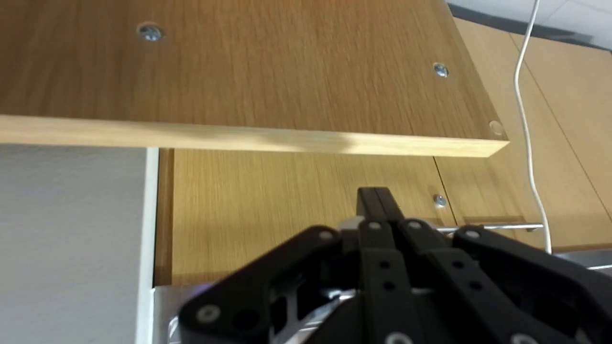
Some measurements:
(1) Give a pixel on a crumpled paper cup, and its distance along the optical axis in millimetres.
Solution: not in this picture
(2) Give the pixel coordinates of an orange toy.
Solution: can't see any orange toy
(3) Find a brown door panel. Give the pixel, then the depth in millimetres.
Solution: (287, 71), 173 mm
